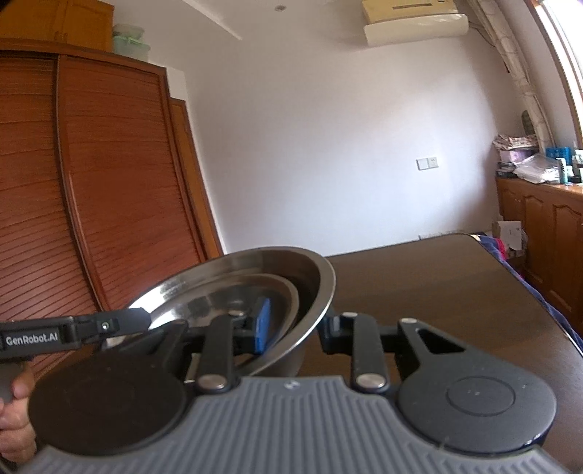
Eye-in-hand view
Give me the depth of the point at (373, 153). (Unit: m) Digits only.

1.858

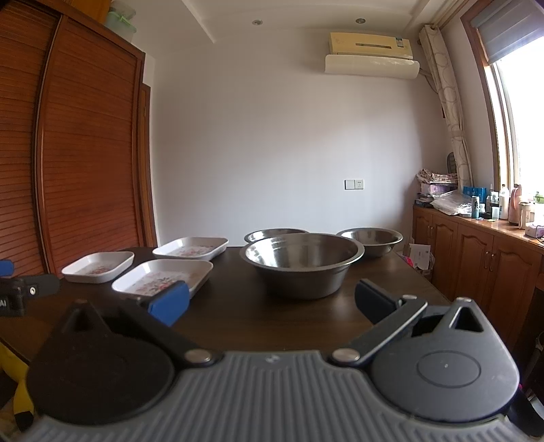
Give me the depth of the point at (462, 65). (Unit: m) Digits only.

1.297

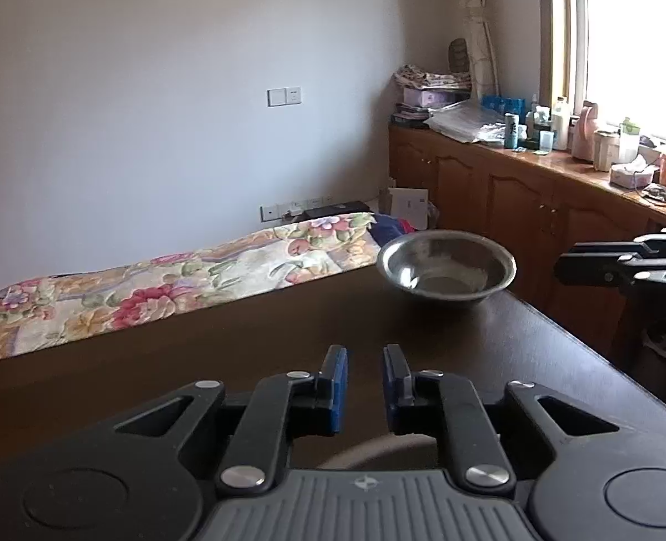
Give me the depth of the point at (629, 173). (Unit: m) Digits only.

0.980

